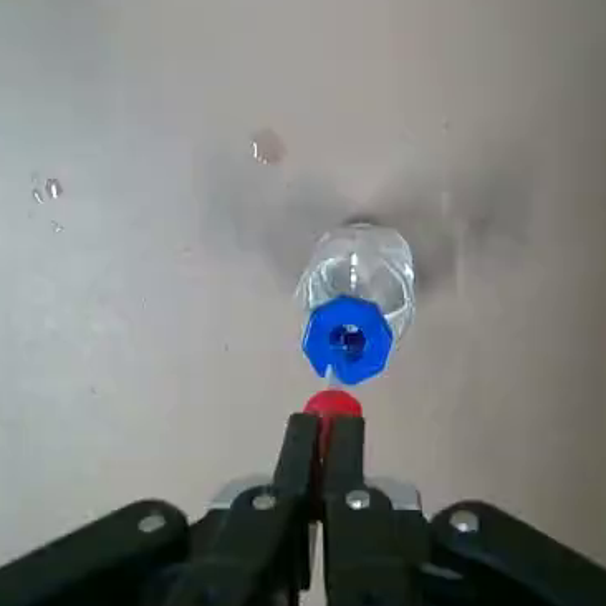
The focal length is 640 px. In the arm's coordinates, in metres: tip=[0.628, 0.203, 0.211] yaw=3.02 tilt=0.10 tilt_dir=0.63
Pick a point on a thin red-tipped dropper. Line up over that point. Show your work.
Thin red-tipped dropper: pixel (331, 406)
Spot straight below the gripper: (362, 313)
Gap right in the picture ≈ 0.000 m
Gap up in the picture ≈ 0.008 m (measured in the arm's xy plane; from this camera angle, the point appears below the landing spot)
Picture right, in the arm's axes = (cos(yaw), sin(yaw)) = (cos(3.02), sin(3.02)) = (-0.993, 0.121)
Picture up, in the arm's axes = (-sin(yaw), cos(yaw)) = (-0.121, -0.993)
Move = gap right × picture right + gap up × picture up = 0.000 × (-0.993, 0.121) + 0.008 × (-0.121, -0.993) = (-0.001, -0.008) m
Target = tip + move = (0.628, 0.203) + (-0.001, -0.008) = (0.627, 0.195) m
Length of the move = √((-0.001)² + (-0.008)²) = 0.008 m
Lined up before the move (within 0.02 m)? 0.008 < 0.02, so yes
